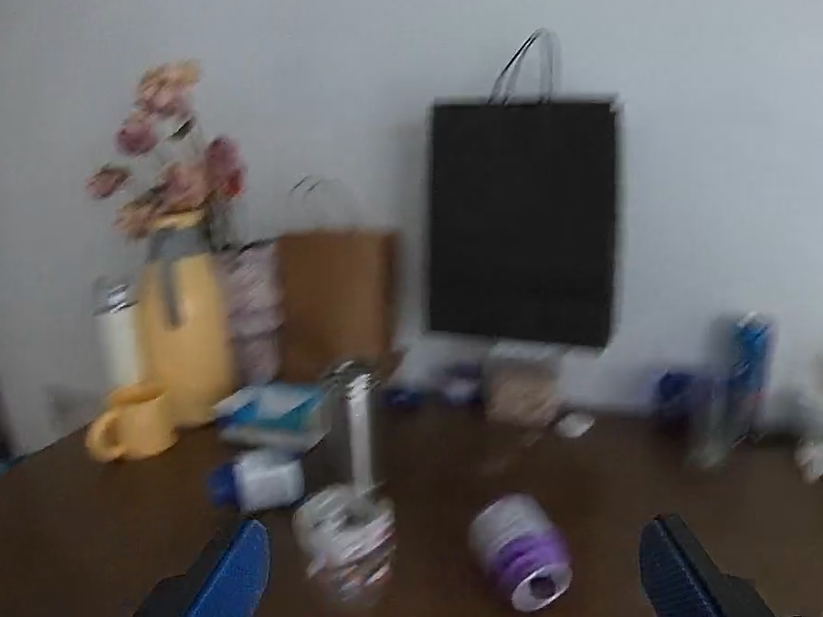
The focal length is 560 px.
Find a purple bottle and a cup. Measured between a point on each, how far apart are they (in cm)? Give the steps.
Purple bottle: pixel (523, 550), depth ≈ 43.7 cm
Cup: pixel (347, 546), depth ≈ 40.3 cm
Offset across the image ≈ 13.7 cm
Depth offset = 43.7 − 40.3 = 3.4 cm
Distance = √(offset across the image² + depth offset²) = √(13.7² + 3.4²) = 14.1 cm
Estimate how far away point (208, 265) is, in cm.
73.6
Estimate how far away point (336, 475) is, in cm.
59.8
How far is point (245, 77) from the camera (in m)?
0.851
